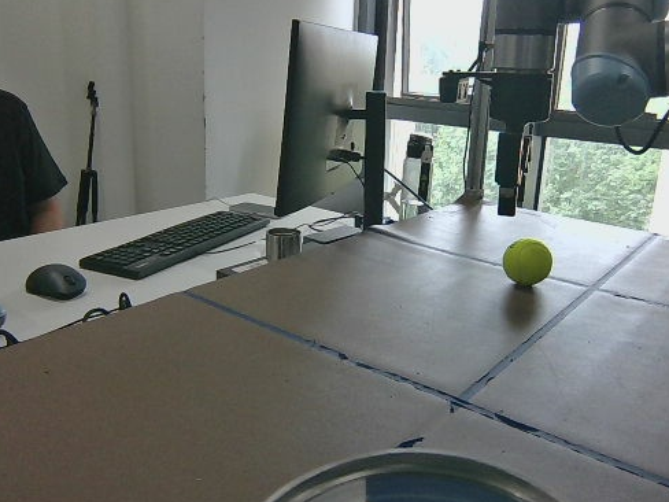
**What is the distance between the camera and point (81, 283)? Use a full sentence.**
As far as I can tell, point (81, 283) is 1.08 m from the camera.

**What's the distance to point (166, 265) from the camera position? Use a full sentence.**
Seen from the camera, point (166, 265) lies at a depth of 1.21 m.

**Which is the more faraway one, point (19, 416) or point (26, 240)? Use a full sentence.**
In terms of distance to the camera, between point (19, 416) and point (26, 240) the larger belongs to point (26, 240).

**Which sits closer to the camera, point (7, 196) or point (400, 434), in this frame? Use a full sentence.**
Between point (7, 196) and point (400, 434), the one more in the foreground is point (400, 434).

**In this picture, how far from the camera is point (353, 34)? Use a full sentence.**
Measured from the camera, point (353, 34) is 1.23 m away.

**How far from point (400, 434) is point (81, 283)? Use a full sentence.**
Taking depth into account, point (81, 283) and point (400, 434) are 0.73 m apart.

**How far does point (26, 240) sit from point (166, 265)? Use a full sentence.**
The segment joining point (166, 265) and point (26, 240) has a length of 0.35 m.

